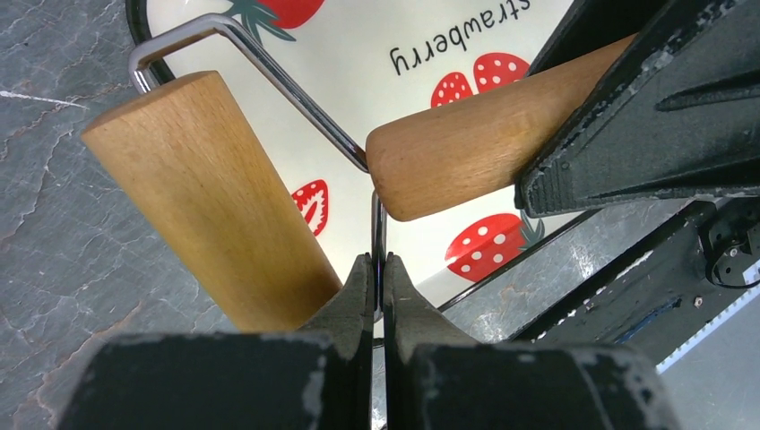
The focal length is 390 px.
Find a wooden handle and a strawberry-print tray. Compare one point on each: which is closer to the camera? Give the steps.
Wooden handle: at (175, 145), depth ≈ 9.7 cm
Strawberry-print tray: at (386, 58), depth ≈ 24.4 cm
Comparison: 9.7 < 24.4
Answer: wooden handle
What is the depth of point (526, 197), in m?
0.096
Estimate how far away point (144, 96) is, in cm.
9.9
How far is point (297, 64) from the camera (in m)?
0.230
